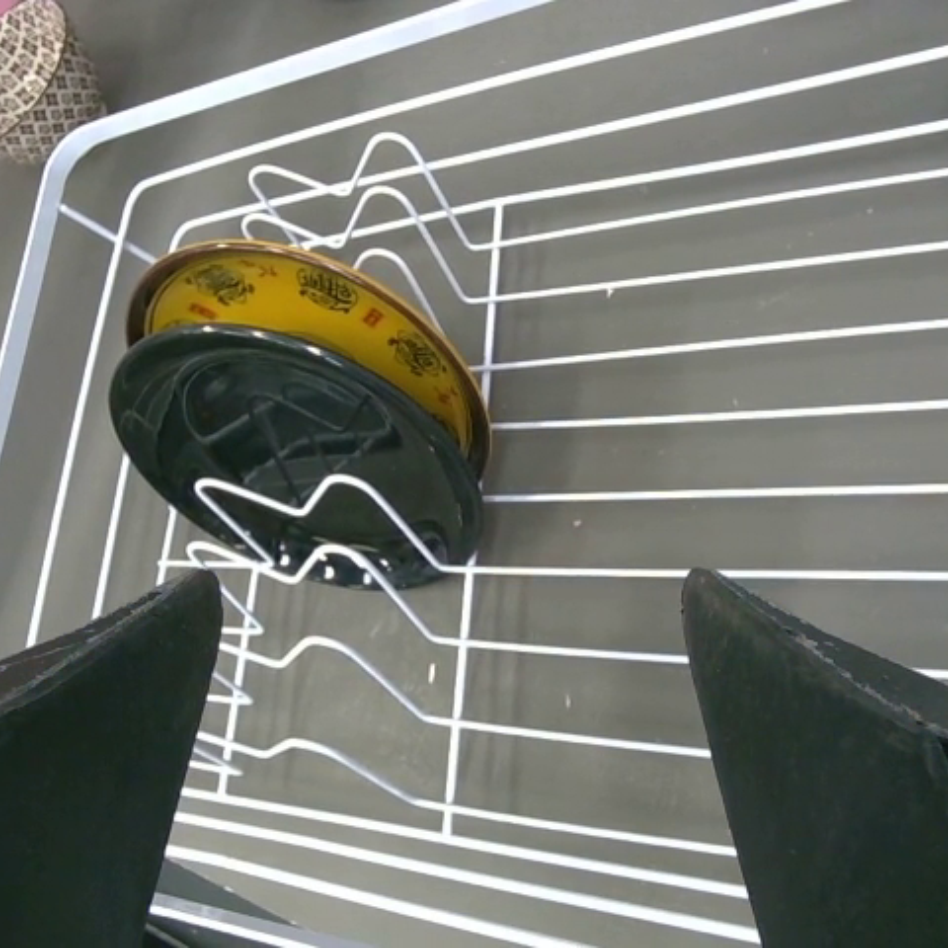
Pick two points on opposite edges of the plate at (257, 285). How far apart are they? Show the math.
Actual size: about 12.6 cm
Edge pixels: (150, 270), (481, 396)
Size in the image = sqrt((481 - 150)^2 + (396 - 270)^2) = 354 px
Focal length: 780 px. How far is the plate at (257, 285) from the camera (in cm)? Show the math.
Distance = focal length * actual size / size in the image = 780 * 12.6 / 354 = 27.8 cm
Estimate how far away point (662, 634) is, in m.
0.295
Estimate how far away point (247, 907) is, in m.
0.341
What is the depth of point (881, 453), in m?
0.279
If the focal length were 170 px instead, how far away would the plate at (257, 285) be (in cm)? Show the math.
Distance = focal length * actual size / size in the image = 170 * 12.6 / 354 = 6.1 cm
